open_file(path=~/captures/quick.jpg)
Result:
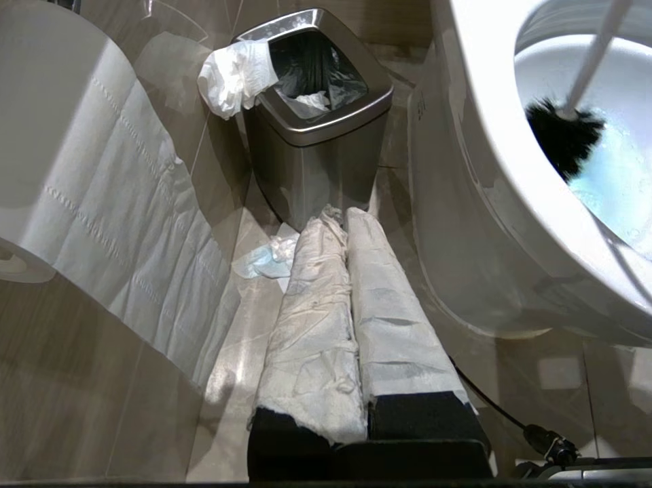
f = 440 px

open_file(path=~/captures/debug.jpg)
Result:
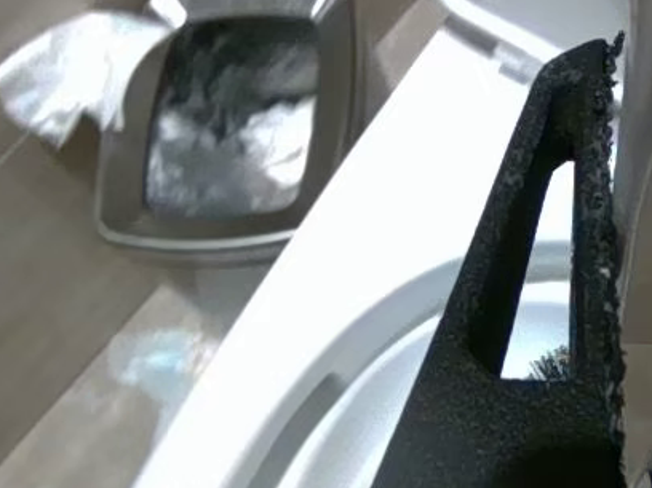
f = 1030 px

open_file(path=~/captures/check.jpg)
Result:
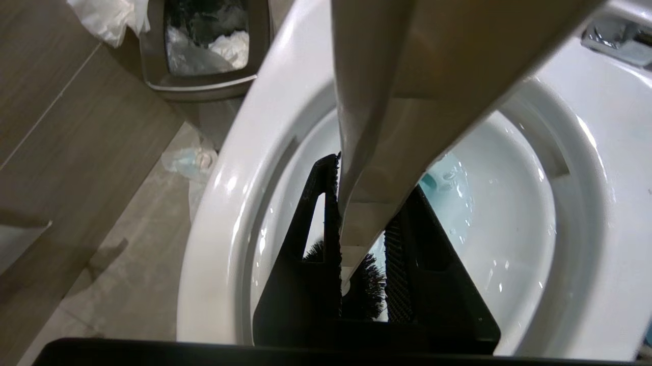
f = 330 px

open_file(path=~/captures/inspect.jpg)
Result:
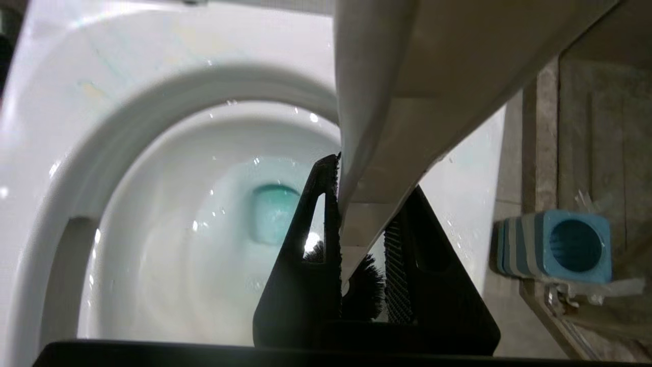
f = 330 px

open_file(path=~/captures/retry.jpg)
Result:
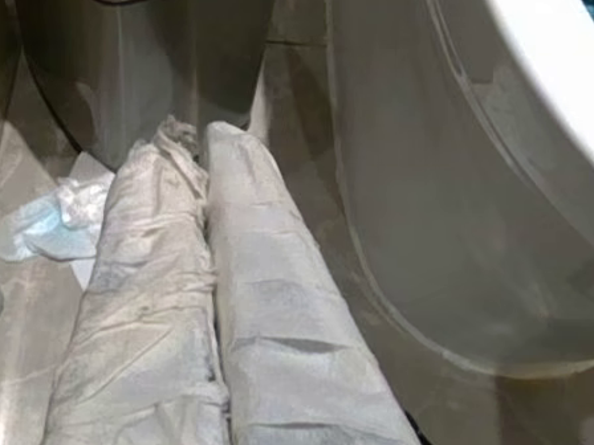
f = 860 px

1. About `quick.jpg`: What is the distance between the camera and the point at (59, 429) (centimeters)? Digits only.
31.9
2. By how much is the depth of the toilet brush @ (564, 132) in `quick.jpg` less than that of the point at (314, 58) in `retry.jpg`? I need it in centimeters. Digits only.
30.7
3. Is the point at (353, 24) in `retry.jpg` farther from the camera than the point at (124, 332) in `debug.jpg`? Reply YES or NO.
NO
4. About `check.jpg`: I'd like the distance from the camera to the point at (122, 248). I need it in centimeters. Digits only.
66.4
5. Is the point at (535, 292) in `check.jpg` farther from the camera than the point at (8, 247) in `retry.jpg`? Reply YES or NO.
NO
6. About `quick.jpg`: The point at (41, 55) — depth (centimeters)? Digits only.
17.0
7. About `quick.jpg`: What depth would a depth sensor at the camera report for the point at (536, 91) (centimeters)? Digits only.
59.6
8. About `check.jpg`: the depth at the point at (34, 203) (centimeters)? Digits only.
49.8
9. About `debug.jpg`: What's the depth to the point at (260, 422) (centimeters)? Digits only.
54.4
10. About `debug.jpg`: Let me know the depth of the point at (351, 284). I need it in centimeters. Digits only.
55.7
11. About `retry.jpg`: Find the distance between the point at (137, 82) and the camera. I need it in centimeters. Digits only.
66.8
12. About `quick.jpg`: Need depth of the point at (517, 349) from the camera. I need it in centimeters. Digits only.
76.2
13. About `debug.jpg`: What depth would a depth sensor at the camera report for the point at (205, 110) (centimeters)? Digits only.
83.1
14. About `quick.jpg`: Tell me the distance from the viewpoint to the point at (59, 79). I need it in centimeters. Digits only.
17.3
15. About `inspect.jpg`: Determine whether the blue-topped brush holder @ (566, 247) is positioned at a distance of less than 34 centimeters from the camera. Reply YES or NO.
NO
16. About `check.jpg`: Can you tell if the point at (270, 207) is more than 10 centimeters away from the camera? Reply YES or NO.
YES
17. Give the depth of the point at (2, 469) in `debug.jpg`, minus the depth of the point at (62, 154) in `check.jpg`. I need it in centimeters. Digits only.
52.5
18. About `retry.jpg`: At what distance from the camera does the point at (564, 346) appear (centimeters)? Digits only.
72.7
